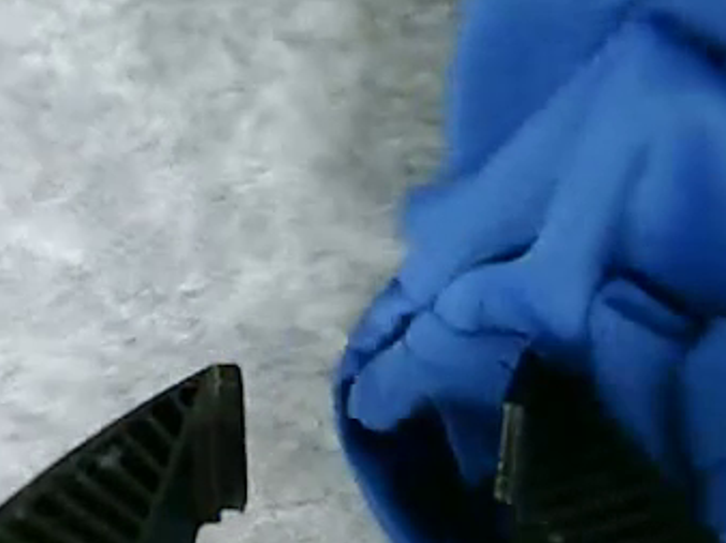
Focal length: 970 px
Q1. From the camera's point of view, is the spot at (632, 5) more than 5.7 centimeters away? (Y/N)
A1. Y.

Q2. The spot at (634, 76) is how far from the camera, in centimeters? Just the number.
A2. 10.3

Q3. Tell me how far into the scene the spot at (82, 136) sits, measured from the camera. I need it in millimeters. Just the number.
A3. 131

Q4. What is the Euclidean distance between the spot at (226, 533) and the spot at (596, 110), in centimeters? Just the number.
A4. 12.4

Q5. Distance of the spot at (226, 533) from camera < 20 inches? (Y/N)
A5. Y.

